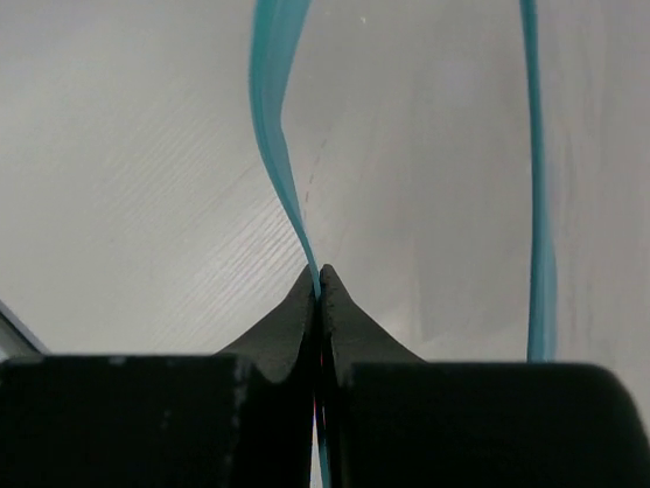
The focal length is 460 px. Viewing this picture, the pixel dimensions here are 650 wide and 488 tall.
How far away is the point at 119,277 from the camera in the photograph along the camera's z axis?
1.125ft

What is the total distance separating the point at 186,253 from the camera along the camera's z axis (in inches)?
13.31

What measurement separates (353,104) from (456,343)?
7.42 inches

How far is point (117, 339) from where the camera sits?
0.35 metres

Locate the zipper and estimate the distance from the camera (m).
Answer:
[275,133], 0.325 m

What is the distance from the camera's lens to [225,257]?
33.7 centimetres

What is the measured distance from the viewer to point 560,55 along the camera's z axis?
309mm

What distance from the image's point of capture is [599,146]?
0.32m

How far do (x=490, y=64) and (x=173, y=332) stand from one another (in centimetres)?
30.0

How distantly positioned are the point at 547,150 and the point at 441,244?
0.320 ft

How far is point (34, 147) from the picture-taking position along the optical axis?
1.099ft

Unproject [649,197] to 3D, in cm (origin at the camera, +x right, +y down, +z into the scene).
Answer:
(22.5, -3.2, 31.8)

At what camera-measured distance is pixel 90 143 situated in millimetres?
332

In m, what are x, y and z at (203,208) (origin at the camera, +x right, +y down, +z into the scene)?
(-0.091, -0.028, 0.333)

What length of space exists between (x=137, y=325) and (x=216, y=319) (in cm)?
6.3
